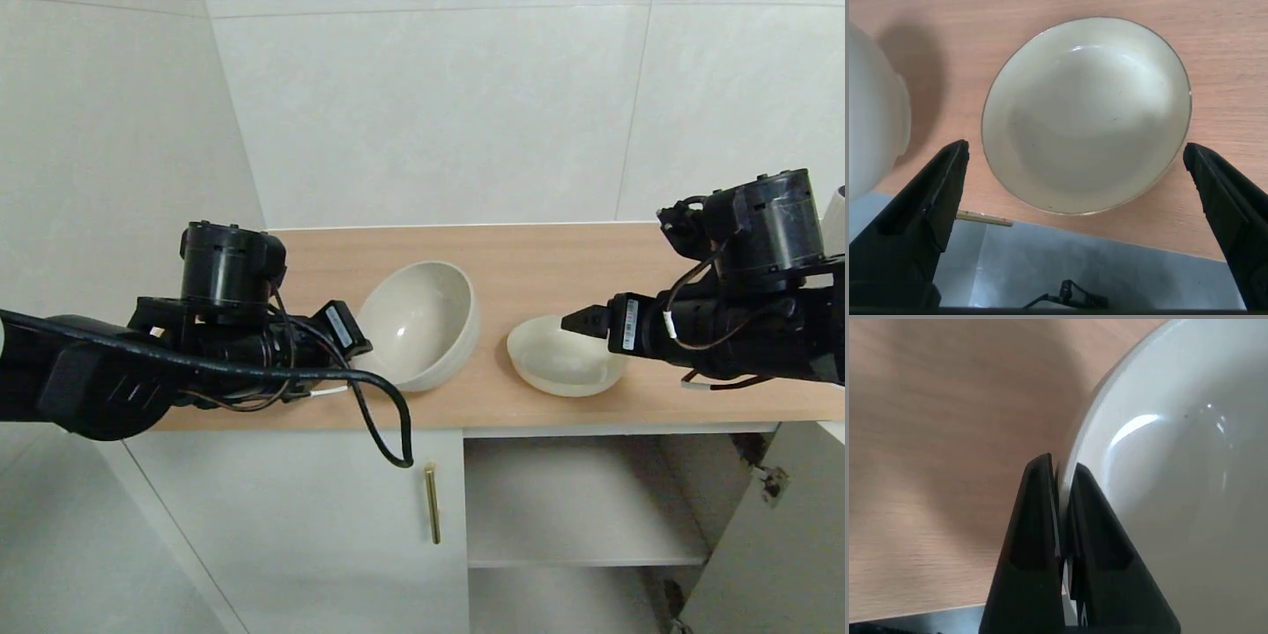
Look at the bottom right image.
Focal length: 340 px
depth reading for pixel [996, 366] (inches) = 7
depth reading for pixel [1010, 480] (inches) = 6
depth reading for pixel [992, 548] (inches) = 6
